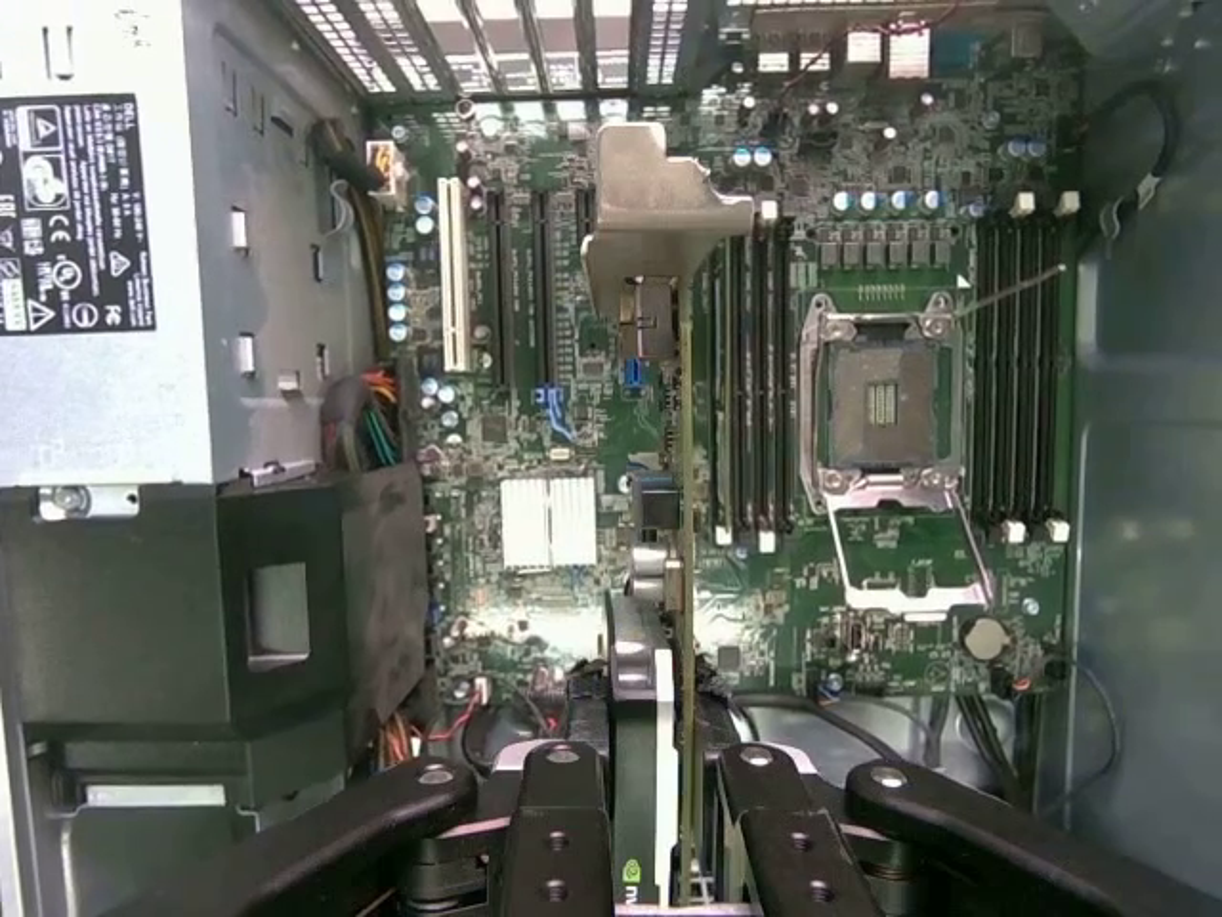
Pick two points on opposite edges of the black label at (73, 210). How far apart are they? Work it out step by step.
Physical size ≈ 6.4 cm
Opposite edges: (69, 97), (78, 333)
Apparent size = √((78 − 69)² + (333 − 97)²) = 236 px
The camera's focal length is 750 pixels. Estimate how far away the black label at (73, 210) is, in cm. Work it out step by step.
Distance from the camera = focal length × physical size / apparent size = 750 × 6.4 / 236 = 20.3 cm
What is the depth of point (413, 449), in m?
0.345
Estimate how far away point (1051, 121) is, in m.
0.341
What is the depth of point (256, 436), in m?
0.240
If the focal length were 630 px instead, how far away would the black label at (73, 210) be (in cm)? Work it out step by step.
Distance from the camera = focal length × physical size / apparent size = 630 × 6.4 / 236 = 17.1 cm
